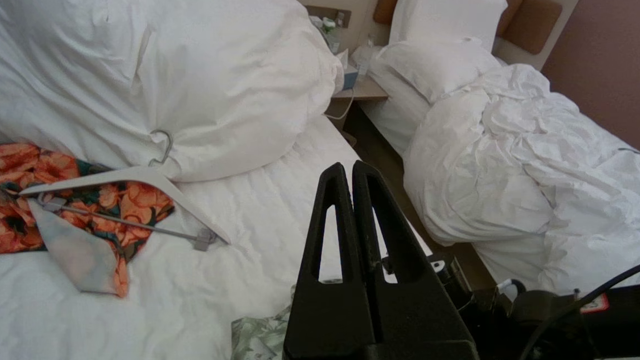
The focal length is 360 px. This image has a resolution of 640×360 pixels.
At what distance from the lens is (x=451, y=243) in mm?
1444

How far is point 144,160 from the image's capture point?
0.83m

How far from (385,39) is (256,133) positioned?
4.665 feet

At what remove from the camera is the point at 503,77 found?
62.52 inches

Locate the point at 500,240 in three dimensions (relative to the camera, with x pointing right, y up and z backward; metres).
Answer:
(0.643, -0.218, -1.279)

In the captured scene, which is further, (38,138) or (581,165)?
(581,165)

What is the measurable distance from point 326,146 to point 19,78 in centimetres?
80.6

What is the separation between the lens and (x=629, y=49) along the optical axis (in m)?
2.10

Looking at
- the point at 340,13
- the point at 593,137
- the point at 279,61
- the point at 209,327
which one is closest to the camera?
the point at 209,327

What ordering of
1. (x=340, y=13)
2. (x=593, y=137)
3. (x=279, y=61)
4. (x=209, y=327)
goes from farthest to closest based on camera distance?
(x=340, y=13)
(x=593, y=137)
(x=279, y=61)
(x=209, y=327)

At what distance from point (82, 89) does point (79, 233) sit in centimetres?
31.9

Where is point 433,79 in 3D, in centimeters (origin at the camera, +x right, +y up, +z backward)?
(47.7, 42.7, -154.0)

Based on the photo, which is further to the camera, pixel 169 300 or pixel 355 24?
pixel 355 24

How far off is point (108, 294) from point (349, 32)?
5.696 ft

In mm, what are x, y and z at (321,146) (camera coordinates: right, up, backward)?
(3, 109, -1181)

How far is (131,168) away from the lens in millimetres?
813

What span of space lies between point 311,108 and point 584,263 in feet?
2.87

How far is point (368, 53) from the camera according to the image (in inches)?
71.63

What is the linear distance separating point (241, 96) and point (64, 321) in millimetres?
588

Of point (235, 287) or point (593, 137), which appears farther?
point (593, 137)

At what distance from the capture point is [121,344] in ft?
2.00

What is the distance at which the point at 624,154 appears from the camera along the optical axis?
1.35 metres

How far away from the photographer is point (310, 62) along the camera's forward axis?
1110 millimetres
